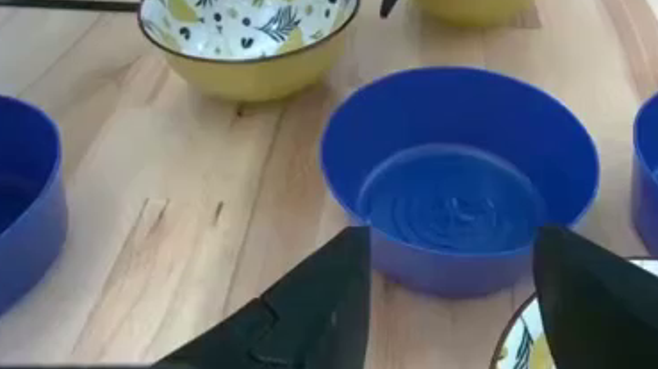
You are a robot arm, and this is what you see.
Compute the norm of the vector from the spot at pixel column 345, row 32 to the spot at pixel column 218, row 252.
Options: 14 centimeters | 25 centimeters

14 centimeters

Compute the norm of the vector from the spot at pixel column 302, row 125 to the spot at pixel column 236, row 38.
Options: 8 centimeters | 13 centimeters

8 centimeters

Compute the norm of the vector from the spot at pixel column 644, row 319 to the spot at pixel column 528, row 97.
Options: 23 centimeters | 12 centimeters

23 centimeters

